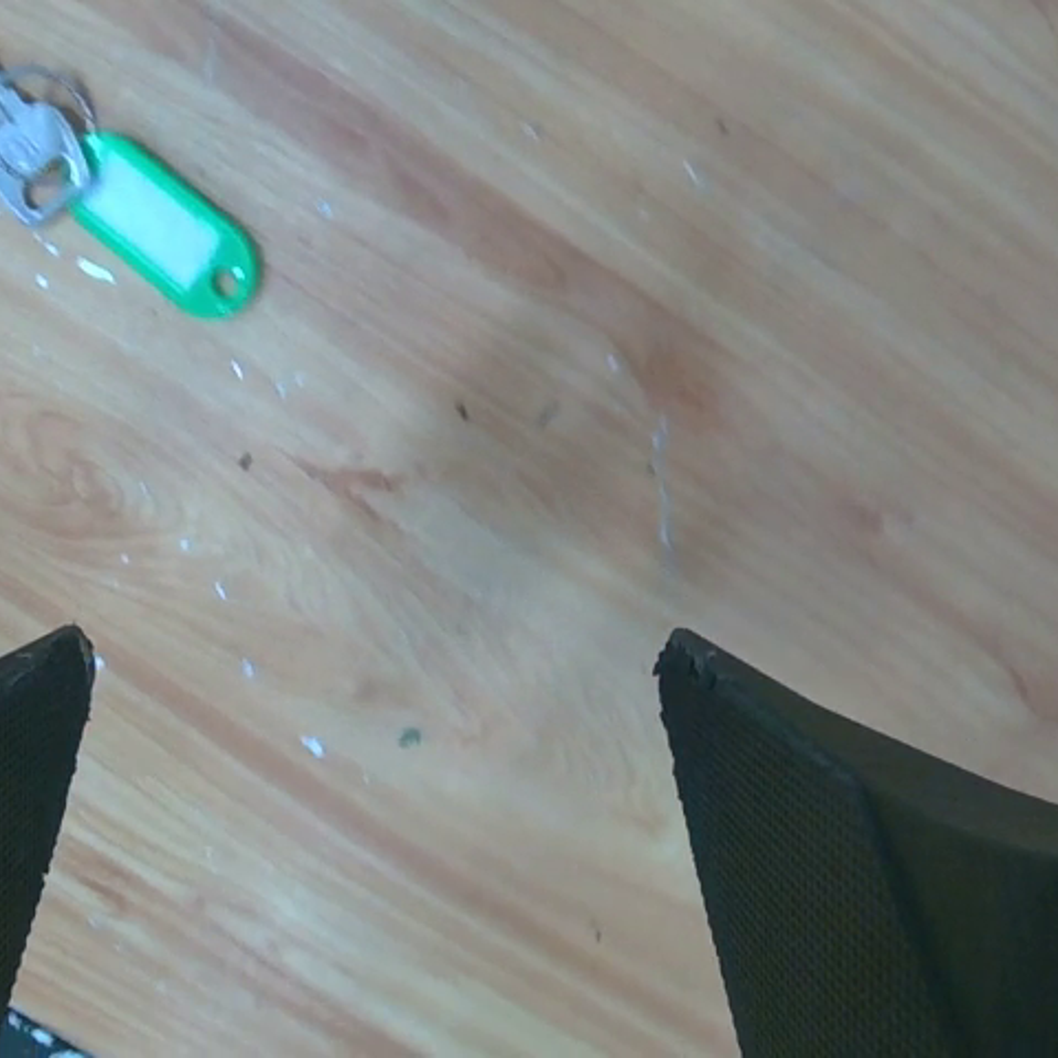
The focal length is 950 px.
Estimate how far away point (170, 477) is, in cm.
22.4
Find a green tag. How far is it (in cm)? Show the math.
Location: (142, 210)
Edges: (92, 169), (248, 299)
Size in the image = √((248 − 92)² + (299 − 169)²) = 203 px
Physical size ≈ 4.3 cm
Distance = focal length × physical size ÷ size in the image = 950 × 4.3 ÷ 203 = 20.1 cm
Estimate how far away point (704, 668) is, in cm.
12.6
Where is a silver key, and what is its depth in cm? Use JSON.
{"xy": [38, 170], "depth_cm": 20.4}
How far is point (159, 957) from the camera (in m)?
0.272
